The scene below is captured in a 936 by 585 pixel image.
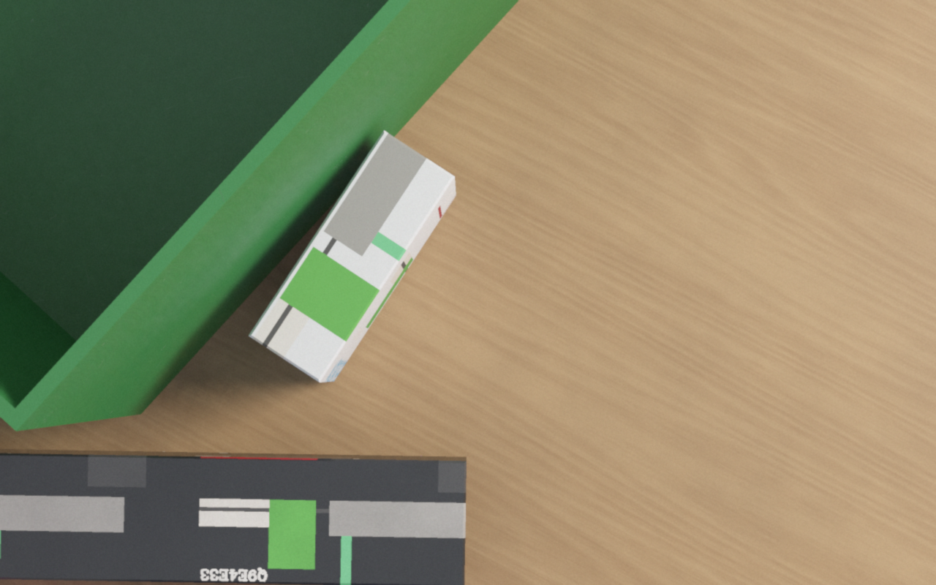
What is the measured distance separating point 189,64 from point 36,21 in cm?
6.0

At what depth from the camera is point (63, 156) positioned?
2.607ft

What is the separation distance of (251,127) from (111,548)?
0.165 metres

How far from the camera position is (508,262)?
796mm

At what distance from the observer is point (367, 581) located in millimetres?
754

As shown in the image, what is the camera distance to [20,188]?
79.4 centimetres

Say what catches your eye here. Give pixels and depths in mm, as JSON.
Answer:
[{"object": "box", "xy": [355, 259], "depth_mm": 717}]

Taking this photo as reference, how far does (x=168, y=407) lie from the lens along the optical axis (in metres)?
0.794

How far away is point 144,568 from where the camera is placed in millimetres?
754

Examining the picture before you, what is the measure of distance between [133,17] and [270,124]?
0.066 meters

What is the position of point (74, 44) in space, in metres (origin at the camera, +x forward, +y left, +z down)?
(0.796, 0.148, -0.094)

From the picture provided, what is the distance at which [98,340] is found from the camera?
57.5 cm

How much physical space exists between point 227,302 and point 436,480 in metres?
0.098

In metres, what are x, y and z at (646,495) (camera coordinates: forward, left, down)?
(0.793, -0.067, 0.076)

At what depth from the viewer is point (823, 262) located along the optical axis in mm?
796
